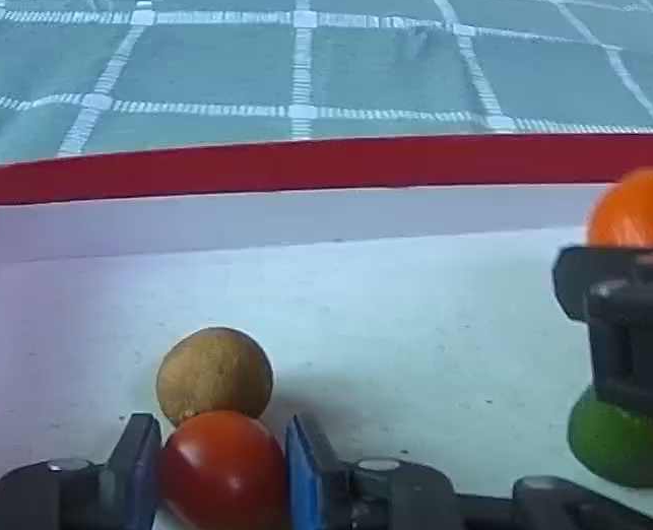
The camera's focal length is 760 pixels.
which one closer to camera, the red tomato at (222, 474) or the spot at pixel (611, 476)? The red tomato at (222, 474) is nearer the lens.
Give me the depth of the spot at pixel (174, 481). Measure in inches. Approximately 5.5 in.
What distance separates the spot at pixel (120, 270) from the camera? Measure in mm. Estimated at 227 mm.
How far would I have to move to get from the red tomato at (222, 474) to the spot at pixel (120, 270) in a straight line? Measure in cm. ~10.7 cm
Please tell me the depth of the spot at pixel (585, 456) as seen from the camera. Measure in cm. Depth: 17.6 cm.
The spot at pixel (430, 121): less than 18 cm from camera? Nope
